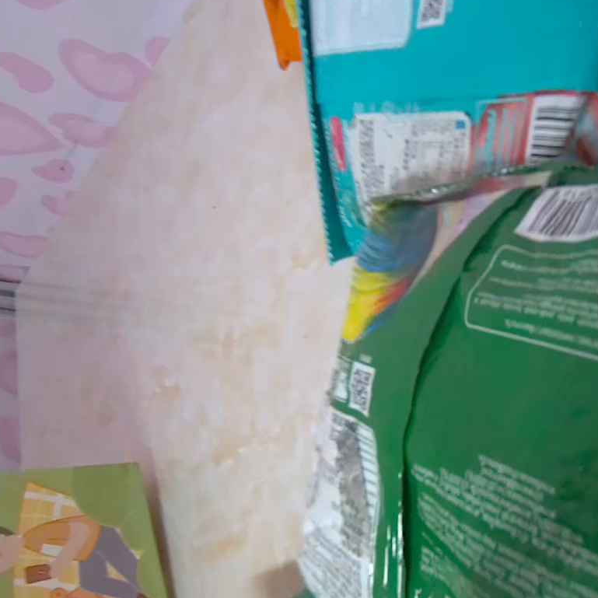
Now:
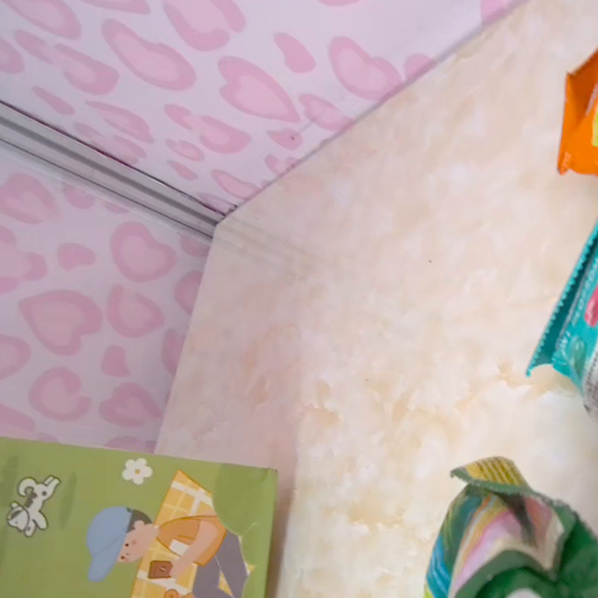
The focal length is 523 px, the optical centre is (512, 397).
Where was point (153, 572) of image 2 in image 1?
[31, 577]
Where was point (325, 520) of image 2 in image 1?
[196, 478]
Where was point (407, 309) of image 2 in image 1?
[209, 259]
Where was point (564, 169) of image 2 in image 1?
[284, 64]
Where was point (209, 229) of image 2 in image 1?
[9, 302]
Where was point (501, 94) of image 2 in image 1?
[230, 35]
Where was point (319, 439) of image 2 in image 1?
[171, 416]
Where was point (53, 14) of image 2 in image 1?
out of view
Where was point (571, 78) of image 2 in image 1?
out of view
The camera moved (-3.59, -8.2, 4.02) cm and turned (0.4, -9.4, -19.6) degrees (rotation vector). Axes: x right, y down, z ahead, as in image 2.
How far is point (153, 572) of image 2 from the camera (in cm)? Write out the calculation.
In image 1: (31, 577)
Lens distortion: small, but non-square pixels can throw off triangulation
Estimated depth ≈ 27.2 cm
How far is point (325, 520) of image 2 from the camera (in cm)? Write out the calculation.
In image 1: (196, 478)
Lens distortion: small, but non-square pixels can throw off triangulation
Estimated depth ≈ 32.7 cm
